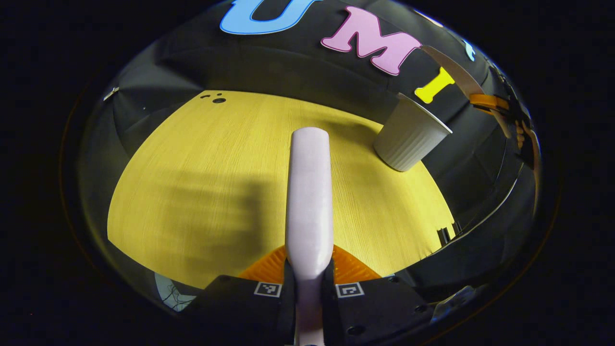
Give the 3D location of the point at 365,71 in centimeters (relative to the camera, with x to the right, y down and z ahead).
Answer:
(22.1, -45.2, 42.3)

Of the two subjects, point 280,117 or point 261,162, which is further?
point 280,117

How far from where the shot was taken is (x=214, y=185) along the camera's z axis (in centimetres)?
24.9

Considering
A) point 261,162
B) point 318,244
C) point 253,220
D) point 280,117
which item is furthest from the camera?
point 280,117

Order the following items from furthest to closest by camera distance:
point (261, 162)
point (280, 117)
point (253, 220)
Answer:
point (280, 117) → point (261, 162) → point (253, 220)

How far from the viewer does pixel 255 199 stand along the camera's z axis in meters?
0.258

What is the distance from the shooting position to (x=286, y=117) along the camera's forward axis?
46.7 cm

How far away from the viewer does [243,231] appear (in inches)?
8.46

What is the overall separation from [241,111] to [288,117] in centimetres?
15.8

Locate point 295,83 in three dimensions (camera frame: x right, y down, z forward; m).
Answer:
(-0.046, -0.424, 0.513)

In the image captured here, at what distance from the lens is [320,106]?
1.976 feet

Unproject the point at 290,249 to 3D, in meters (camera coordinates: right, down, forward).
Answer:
(-0.011, 0.059, 0.096)

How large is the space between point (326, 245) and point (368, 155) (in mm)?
422

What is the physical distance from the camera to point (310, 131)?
0.137m

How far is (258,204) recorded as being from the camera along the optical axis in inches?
9.99

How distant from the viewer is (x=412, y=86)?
0.446m

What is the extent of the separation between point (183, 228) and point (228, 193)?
0.374 ft

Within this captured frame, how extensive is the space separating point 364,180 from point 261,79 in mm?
575

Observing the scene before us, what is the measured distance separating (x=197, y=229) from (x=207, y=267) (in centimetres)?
7.3

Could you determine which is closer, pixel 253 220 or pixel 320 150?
pixel 320 150

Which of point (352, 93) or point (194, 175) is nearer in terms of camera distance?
point (194, 175)

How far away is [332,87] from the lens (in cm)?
52.5

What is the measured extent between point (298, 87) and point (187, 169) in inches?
20.92
